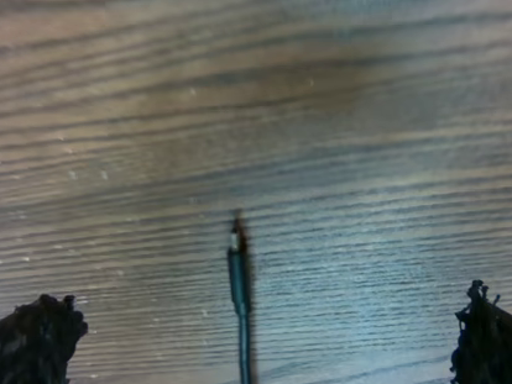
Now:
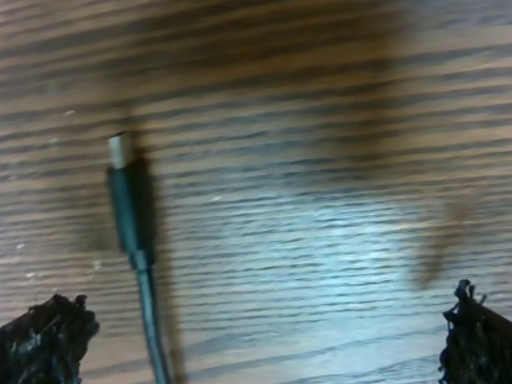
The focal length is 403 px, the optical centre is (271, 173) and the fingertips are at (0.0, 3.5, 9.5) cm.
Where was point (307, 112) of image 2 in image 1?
[350, 216]
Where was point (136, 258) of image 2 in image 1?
[240, 307]
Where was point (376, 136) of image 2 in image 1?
[393, 230]
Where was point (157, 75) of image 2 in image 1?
[258, 195]
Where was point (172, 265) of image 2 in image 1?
[256, 312]
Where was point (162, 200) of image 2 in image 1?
[254, 269]
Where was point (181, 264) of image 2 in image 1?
[262, 312]
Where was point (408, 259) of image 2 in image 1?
[416, 308]
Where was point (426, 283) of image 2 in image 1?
[428, 324]
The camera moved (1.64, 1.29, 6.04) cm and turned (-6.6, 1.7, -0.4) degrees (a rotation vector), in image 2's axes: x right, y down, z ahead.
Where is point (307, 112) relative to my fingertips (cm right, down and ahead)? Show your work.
In image 1: (350, 216)
Lens distortion: small
Corrected for the turn = (350, 216) rotated by (6.6, -1.7, 0.4) degrees = (337, 170)
Shift in y = 170 - 112 = 58 px
Pixels from centre = 170 - 173 = -3 px
Depth = (focal length * move down - pixels from centre * move ahead) / shift = (403 * 1.29 - (-3) * 6.04) / 58 = (519.87 - (-18.12)) / 58 = 537.99 / 58 = 9.3 cm
Right of the camera = (x - centre x) * depth / focal length = (307 - 271) * 9.3 / 403 = 0.8 cm
Down from the camera = (y - centre y) * depth / focal length = (112 - 173) * 9.3 / 403 = -1.4 cm
Offset = (right, down, depth) - fingertips = (0.8, -1.4, 9.3) - (0.0, 3.5, 9.5) = (0.8, -4.9, -0.2) cm
Is that point where the fingertips would close? no
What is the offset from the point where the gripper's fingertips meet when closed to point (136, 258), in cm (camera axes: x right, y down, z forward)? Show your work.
In image 1: (240, 307)
Lens distortion: small
Corrected for the turn = (240, 307) rotated by (6.6, -1.7, 0.4) degrees = (228, 257)
Shift in x = 228 - 136 = 92 px
Pixels from centre = 228 - 271 = -43 px
Depth = (focal length * move right - pixels from centre * move ahead) / shift = (403 * 1.64 - (-43) * 6.04) / 92 = (660.92 - (-259.72)) / 92 = 920.64 / 92 = 10.0 cm
Right of the camera = (x - centre x) * depth / focal length = (136 - 271) * 10.0 / 403 = -3.3 cm
Down from the camera = (y - centre y) * depth / focal length = (258 - 173) * 10.0 / 403 = 2.1 cm
Offset = (right, down, depth) - fingertips = (-3.3, 2.1, 10.0) - (0.0, 3.5, 9.5) = (-3.3, -1.4, 0.5) cm
Is that point where the fingertips would close? maybe
